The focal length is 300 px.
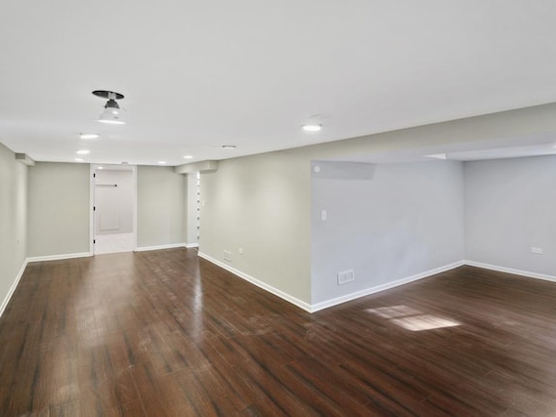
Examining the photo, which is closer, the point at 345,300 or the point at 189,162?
the point at 345,300

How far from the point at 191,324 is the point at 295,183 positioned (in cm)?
237

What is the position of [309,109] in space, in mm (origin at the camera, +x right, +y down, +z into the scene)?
(243, -768, 2312)

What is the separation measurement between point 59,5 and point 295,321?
3662 millimetres

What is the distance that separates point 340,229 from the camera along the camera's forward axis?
14.5 ft

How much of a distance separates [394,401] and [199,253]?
6.04 metres

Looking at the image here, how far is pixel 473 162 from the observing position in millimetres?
6485

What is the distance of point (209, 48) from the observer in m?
1.32

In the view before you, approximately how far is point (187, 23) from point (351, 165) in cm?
367

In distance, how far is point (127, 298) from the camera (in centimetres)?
462

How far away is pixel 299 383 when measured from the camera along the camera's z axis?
2.60 meters

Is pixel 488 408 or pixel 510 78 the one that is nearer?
pixel 510 78

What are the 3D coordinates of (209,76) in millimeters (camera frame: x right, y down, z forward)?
(-378, -729, 1644)

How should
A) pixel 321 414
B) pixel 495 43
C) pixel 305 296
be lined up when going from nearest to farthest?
pixel 495 43, pixel 321 414, pixel 305 296

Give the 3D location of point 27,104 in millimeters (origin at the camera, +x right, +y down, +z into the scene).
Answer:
(-1828, -757, 2177)

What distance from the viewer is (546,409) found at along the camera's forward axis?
227 centimetres

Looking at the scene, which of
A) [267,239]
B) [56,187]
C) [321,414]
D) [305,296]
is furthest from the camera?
[56,187]

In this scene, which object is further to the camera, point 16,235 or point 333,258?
point 16,235

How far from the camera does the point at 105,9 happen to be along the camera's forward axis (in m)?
1.02

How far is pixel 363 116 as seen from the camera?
252cm

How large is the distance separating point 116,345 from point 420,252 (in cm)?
506

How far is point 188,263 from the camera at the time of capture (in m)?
6.87

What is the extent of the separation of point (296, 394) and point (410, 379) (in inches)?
41.1
